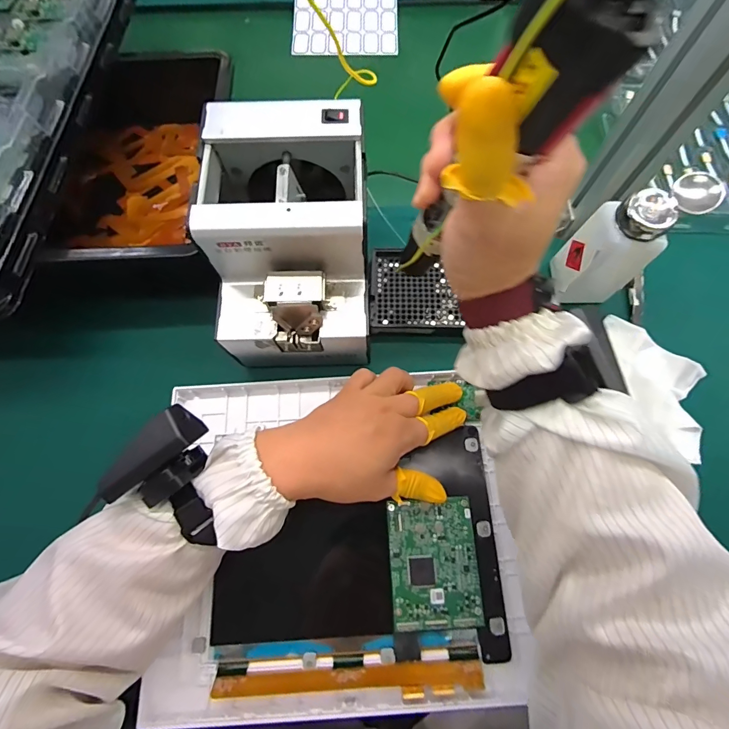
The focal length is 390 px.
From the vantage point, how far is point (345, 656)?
30.9 centimetres

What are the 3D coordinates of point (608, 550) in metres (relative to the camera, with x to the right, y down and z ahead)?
(0.130, 0.099, 0.206)

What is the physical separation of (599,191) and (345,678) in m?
0.470

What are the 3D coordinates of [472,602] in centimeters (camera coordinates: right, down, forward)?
(8.6, 18.9, 31.1)

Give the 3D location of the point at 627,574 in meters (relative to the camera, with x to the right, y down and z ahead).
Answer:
(0.137, 0.109, 0.202)

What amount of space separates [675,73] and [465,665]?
462 millimetres

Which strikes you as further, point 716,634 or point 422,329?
point 422,329

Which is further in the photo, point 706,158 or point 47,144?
point 706,158

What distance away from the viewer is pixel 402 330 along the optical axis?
39.3cm

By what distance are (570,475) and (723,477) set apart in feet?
2.270

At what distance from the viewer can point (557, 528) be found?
0.715 feet

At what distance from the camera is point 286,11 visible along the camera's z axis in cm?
60.7

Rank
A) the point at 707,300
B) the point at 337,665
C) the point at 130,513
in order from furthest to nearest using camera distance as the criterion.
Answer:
the point at 707,300 → the point at 337,665 → the point at 130,513

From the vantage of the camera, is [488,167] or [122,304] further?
[122,304]

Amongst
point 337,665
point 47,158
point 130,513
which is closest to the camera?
point 130,513

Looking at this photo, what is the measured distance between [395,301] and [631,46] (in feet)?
0.957

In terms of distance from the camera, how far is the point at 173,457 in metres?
0.253

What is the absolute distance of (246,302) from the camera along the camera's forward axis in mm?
320

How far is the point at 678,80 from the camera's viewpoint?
26.7cm

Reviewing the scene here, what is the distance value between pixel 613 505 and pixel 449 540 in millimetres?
151

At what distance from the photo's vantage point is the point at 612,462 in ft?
0.705

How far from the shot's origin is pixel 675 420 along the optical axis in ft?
1.191

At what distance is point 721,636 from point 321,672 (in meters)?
0.258
